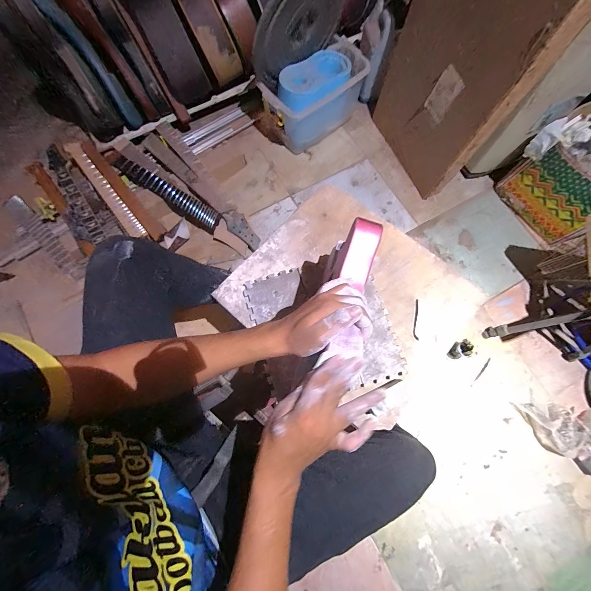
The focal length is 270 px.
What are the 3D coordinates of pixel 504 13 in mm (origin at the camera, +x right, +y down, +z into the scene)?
(520, -701, 683)

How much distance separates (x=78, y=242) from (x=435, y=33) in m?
1.404

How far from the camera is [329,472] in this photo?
49.1cm

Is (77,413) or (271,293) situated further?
(271,293)

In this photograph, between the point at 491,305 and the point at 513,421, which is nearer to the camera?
the point at 513,421

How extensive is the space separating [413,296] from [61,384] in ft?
2.151

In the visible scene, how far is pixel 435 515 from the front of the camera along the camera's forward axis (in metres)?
0.910

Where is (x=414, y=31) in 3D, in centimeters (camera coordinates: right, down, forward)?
(39.9, -88.2, 91.9)

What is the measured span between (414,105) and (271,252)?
2.802 feet

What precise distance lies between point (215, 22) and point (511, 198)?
1.300 m

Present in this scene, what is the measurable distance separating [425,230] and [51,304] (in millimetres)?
1513

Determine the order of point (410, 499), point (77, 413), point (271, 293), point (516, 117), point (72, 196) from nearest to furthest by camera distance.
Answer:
1. point (77, 413)
2. point (410, 499)
3. point (271, 293)
4. point (516, 117)
5. point (72, 196)

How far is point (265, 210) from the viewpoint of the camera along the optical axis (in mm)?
1169

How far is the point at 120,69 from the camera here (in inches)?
41.00

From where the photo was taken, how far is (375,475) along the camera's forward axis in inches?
18.80

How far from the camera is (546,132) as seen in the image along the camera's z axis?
2.978 feet

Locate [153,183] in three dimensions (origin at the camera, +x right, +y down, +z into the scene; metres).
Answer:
(-0.560, -0.442, 1.084)

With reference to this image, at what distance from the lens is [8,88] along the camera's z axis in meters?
1.102

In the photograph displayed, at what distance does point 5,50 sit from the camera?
3.252 ft

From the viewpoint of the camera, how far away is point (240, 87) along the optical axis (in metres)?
1.227

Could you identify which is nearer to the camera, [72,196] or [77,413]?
[77,413]

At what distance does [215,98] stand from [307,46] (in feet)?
1.448

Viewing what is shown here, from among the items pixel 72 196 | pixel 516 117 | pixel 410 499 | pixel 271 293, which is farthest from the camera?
pixel 72 196
